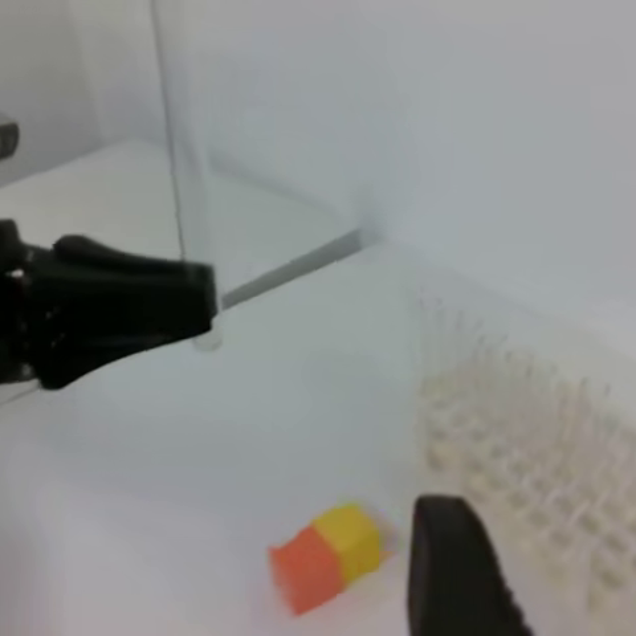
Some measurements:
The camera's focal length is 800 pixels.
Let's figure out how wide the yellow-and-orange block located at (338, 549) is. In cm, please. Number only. 4.3
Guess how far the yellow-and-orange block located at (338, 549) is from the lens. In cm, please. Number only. 48.7
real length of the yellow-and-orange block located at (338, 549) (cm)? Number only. 7.1
